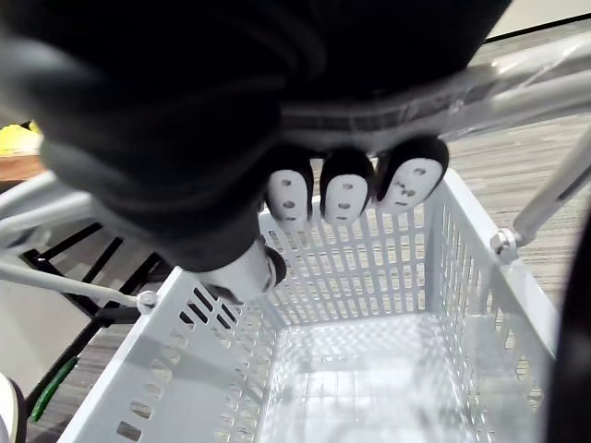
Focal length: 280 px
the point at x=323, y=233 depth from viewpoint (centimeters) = 30
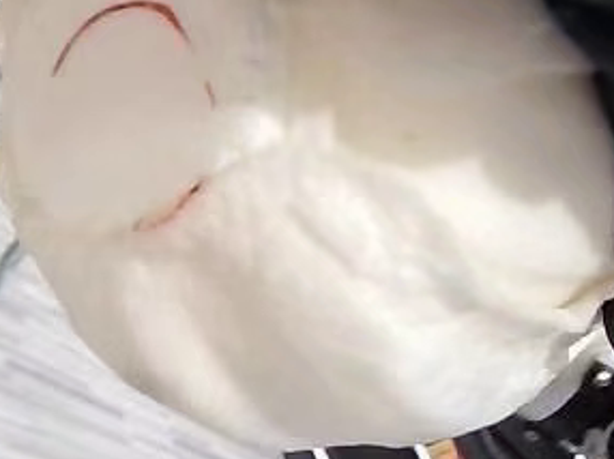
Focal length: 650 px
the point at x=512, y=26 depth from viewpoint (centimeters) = 7
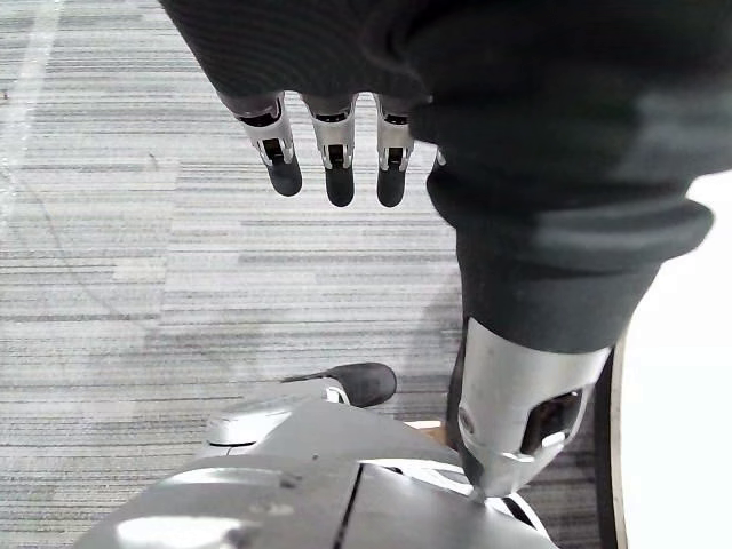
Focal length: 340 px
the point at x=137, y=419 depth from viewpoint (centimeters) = 55
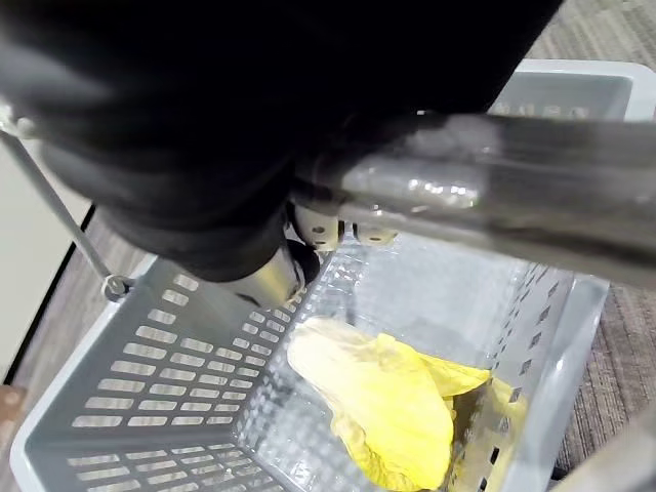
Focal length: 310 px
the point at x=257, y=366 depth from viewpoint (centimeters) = 35
